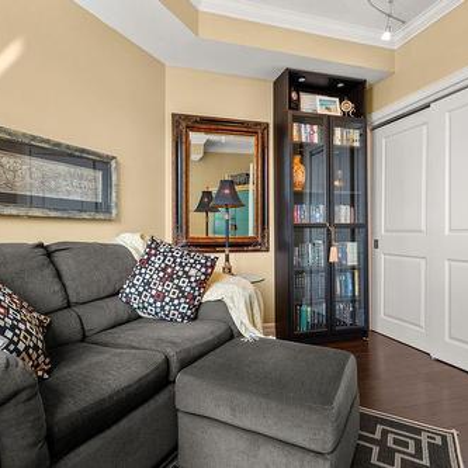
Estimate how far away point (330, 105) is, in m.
3.289
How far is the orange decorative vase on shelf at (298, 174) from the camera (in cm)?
319.1
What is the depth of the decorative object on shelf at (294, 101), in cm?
327.9
